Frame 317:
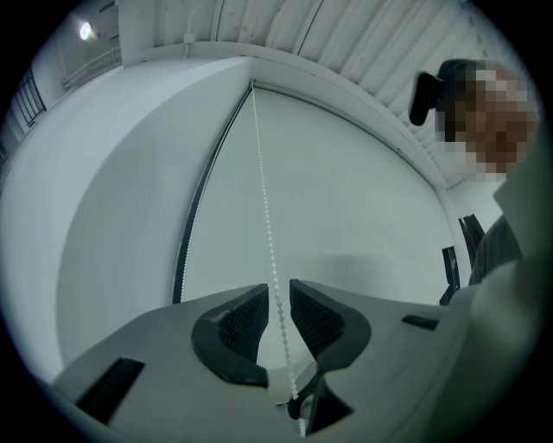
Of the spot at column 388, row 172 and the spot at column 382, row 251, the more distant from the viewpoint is the spot at column 388, row 172.
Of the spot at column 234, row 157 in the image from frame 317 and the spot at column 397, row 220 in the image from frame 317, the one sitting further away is the spot at column 397, row 220 in the image from frame 317.
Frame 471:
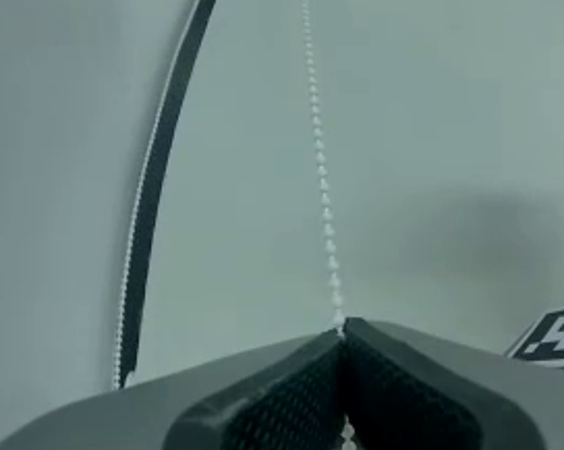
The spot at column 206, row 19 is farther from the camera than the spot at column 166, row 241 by 60 millimeters.
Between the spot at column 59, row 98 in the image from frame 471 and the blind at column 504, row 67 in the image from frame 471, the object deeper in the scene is the blind at column 504, row 67 in the image from frame 471.
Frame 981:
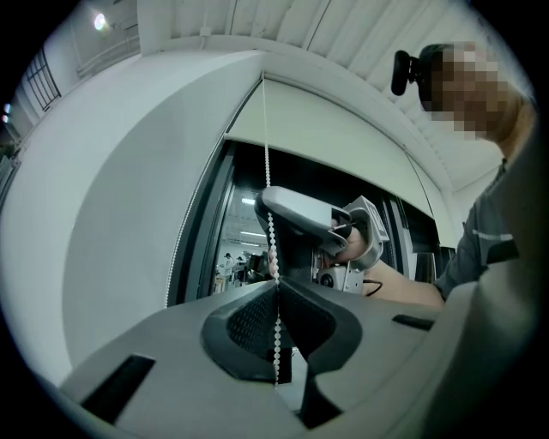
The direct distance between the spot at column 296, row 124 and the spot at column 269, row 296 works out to 631 millimeters.
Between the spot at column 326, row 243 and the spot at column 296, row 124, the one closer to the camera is the spot at column 326, row 243.
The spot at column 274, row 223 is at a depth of 145 millimeters.
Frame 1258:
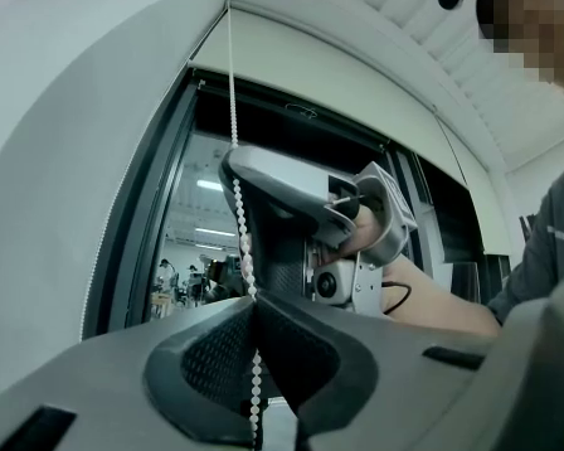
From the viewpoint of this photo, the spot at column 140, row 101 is 254 millimeters away.
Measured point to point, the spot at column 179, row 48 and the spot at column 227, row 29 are 351 millimeters apart.
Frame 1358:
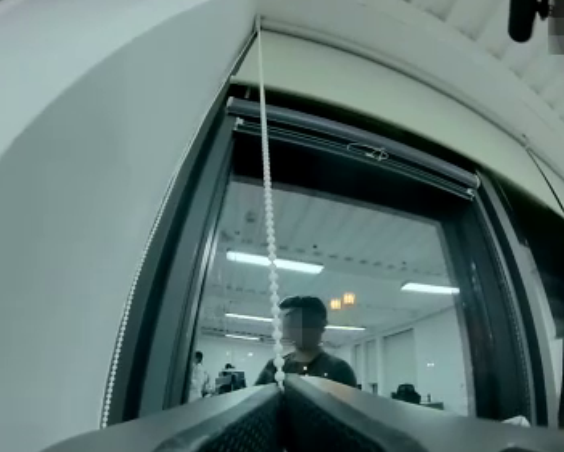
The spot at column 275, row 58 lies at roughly 730 millimeters from the camera.
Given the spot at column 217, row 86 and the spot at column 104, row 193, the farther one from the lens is the spot at column 217, row 86.
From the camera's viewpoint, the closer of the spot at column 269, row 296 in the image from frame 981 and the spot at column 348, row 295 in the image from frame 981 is the spot at column 348, row 295 in the image from frame 981.
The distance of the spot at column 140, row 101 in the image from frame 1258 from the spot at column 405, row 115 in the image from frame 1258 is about 1192 millimeters.
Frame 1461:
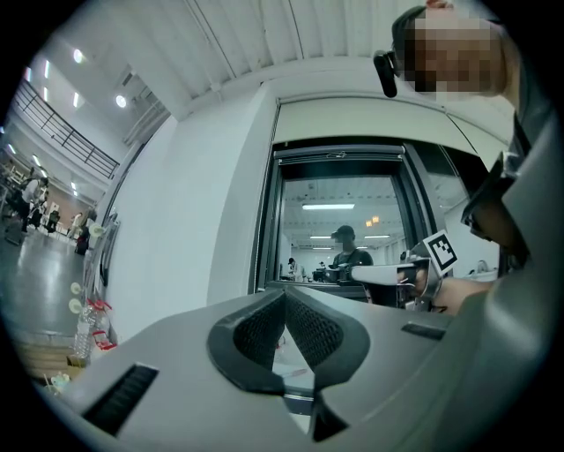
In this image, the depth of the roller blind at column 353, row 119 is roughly 685 millimeters.
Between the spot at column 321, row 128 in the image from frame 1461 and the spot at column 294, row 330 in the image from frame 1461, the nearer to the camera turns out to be the spot at column 294, row 330 in the image from frame 1461.
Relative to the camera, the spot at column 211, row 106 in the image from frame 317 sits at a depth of 266 millimeters.
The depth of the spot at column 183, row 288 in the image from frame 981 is 250 millimeters.
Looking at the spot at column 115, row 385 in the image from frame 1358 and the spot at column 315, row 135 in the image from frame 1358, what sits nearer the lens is the spot at column 115, row 385 in the image from frame 1358.
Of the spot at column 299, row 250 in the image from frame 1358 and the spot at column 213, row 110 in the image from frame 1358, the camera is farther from the spot at column 299, row 250 in the image from frame 1358.
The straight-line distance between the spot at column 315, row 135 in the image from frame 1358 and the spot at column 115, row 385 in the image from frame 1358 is 645 millimeters.
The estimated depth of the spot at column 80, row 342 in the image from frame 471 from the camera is 231 millimeters.
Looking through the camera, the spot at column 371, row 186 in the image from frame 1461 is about 2458 millimeters away.
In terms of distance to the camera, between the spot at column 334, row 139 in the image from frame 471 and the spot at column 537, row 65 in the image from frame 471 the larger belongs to the spot at column 537, row 65 in the image from frame 471.
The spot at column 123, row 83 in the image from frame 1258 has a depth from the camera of 183 millimeters.
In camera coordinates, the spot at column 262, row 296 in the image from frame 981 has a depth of 81 millimeters.
